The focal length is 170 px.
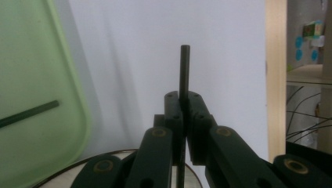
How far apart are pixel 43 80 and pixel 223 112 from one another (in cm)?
17.7

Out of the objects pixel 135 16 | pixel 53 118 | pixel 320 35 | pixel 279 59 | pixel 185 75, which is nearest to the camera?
pixel 185 75

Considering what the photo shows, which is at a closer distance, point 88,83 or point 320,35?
point 88,83

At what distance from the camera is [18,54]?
10.1cm

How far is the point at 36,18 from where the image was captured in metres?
0.103

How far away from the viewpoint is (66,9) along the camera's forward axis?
0.112m

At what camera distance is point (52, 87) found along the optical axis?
0.366 ft

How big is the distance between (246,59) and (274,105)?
0.135 meters

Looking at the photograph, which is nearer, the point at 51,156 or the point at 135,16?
the point at 51,156

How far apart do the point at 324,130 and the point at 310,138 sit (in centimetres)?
13.4

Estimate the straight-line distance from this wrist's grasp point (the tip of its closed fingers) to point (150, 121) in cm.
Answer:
5.1

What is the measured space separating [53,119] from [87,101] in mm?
24

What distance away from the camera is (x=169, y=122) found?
7.6 centimetres

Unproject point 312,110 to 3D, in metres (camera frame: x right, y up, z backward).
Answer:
(1.257, -0.139, -1.450)

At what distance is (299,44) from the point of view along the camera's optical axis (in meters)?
1.384

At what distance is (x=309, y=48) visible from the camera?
4.814 feet

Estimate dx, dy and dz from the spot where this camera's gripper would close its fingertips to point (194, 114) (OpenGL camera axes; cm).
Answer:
(0.4, -0.3, 3.5)

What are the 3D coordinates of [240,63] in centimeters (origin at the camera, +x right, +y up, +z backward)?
(9.2, 3.8, -20.7)

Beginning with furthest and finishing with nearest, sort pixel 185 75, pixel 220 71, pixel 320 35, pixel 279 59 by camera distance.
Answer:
pixel 320 35 → pixel 279 59 → pixel 220 71 → pixel 185 75

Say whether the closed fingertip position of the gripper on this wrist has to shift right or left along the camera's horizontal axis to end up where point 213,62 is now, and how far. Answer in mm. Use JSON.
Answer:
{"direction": "right", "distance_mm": 43}

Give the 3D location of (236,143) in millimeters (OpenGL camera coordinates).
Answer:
(26, -18, -63)

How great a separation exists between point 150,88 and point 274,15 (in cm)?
24.5

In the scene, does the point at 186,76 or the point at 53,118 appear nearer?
the point at 186,76

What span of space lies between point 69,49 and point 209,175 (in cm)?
11.4

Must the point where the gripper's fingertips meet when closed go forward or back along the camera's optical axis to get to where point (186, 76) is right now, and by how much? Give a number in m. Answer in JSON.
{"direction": "back", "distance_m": 0.019}

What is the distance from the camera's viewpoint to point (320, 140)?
54.25 inches

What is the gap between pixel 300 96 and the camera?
1.478 m
